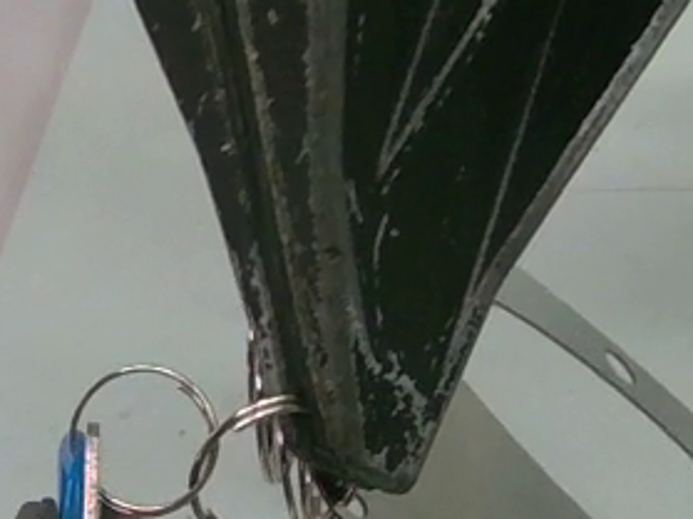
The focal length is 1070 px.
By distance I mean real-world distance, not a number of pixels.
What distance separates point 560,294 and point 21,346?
366 millimetres

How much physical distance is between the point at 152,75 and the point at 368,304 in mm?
580

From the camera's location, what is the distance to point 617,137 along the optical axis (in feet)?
1.50

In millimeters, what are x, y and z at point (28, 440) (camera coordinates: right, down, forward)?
(-193, 109, 625)

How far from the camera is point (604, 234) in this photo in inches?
17.50

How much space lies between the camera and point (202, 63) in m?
0.13

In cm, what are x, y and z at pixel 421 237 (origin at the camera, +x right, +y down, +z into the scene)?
(0.8, -0.2, 13.2)

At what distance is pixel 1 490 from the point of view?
0.63m

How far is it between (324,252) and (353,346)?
0.01 metres

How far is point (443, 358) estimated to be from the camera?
136mm

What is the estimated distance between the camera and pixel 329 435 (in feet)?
0.42

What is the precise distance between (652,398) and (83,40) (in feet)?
1.62

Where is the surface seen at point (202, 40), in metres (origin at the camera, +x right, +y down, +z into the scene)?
(-0.017, -0.025, 0.126)

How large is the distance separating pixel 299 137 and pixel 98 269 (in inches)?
21.41

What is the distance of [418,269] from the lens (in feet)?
0.43

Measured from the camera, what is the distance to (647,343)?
1.364 ft

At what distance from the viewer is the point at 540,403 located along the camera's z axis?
432 millimetres

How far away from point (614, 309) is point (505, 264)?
0.30m
